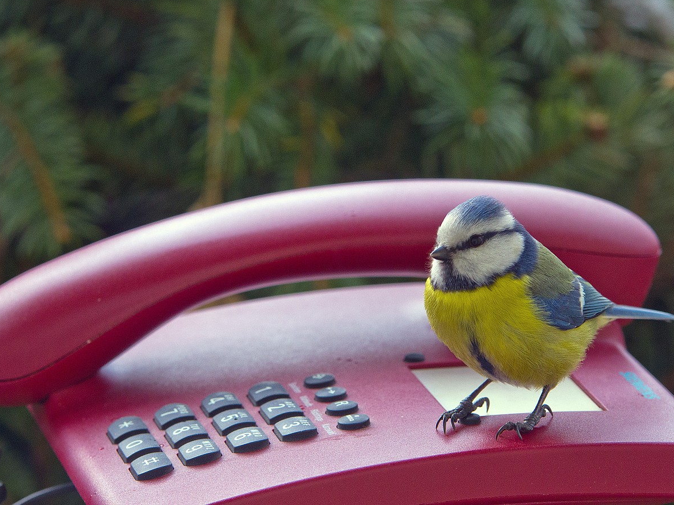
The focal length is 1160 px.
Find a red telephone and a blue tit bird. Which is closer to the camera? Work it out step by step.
Red telephone: at (308, 352), depth ≈ 36.8 cm
Blue tit bird: at (511, 306), depth ≈ 32.8 cm
Compare the depths: 32.8 < 36.8
Closer to the camera: blue tit bird
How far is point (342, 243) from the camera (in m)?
0.368
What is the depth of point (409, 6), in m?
0.417
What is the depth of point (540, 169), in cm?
44.2
